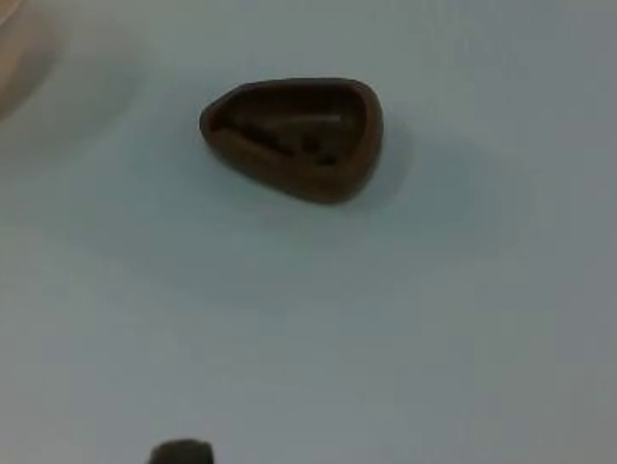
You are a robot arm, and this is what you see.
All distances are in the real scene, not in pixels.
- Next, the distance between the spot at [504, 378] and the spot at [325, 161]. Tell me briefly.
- Around 146 mm, point to point.
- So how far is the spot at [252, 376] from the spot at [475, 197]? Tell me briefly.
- Just about 151 mm.
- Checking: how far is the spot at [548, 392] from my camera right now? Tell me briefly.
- Roughly 444 mm from the viewpoint.
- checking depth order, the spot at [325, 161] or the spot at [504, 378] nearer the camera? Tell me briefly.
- The spot at [504, 378], by the look of it.
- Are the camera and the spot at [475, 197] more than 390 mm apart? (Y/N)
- Y
